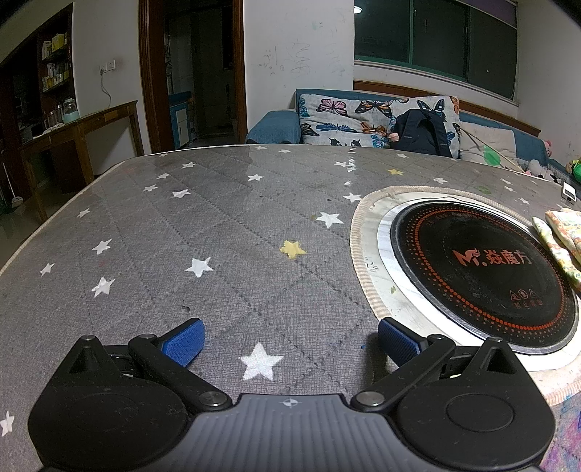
Now determine: the spot at pixel x=145, y=263 or the spot at pixel x=335, y=344, which is farther from the camera?

The spot at pixel x=145, y=263 is further.

How far off is the spot at pixel x=233, y=73 from whoever took this picture? Roughly is fine.

That's 151 cm.

camera to the spot at pixel x=342, y=43 distance pls
Roughly is fine.

136 cm from the camera.

Of the spot at pixel x=104, y=297 and the spot at pixel x=379, y=159, which one is farther from the camera?

The spot at pixel x=379, y=159 sits farther back.

If I'm looking through this camera, how far away is the spot at pixel x=289, y=43? Roughly is fine.

Looks like 137 cm.

